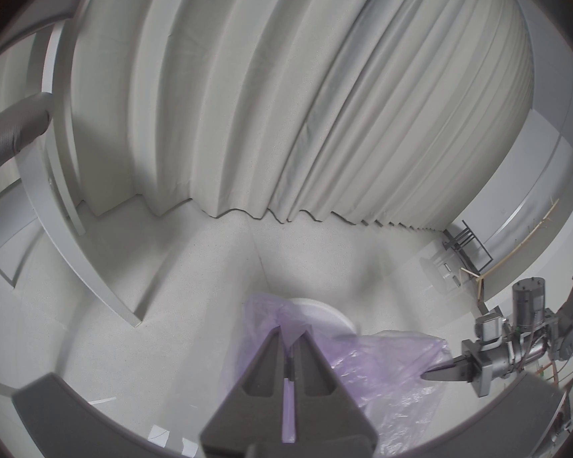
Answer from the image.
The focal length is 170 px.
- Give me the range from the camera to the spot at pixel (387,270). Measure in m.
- 0.849 metres
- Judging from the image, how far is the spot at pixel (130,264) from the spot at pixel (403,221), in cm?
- 174.0 centimetres
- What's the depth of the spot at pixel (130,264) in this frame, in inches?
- 14.8 inches
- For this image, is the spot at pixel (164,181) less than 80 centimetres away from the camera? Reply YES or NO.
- YES
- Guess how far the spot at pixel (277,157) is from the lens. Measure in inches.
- 21.1 inches
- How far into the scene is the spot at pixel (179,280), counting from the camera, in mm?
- 417 millimetres
